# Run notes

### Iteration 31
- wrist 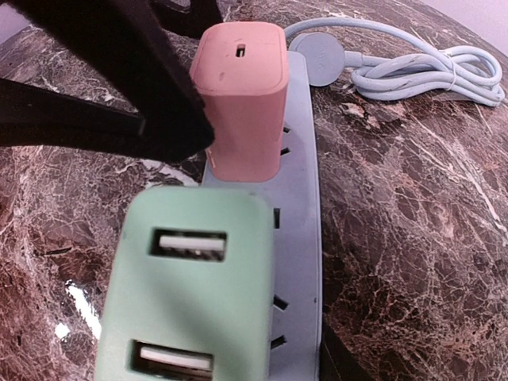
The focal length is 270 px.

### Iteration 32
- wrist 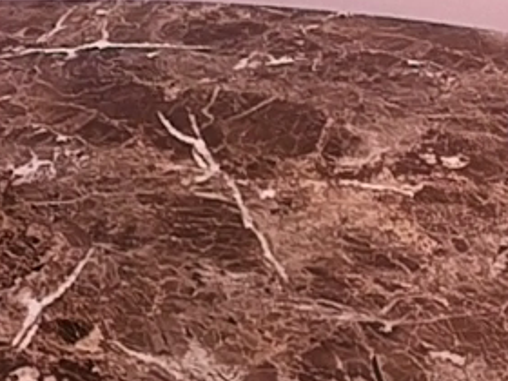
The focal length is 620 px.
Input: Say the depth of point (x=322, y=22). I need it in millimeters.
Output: 488 millimeters
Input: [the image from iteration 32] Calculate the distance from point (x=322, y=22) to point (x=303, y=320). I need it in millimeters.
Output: 287 millimeters
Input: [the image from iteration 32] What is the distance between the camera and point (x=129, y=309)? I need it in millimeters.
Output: 293 millimeters
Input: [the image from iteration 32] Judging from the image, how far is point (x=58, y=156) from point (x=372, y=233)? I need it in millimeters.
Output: 209 millimeters
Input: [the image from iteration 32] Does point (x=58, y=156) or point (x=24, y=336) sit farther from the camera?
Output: Point (x=58, y=156)
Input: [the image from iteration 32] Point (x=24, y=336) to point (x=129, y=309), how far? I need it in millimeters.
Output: 55 millimeters
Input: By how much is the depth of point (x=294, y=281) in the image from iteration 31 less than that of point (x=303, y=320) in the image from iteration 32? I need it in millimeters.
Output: 198 millimeters
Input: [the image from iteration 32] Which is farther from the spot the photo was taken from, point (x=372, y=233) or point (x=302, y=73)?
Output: Point (x=302, y=73)
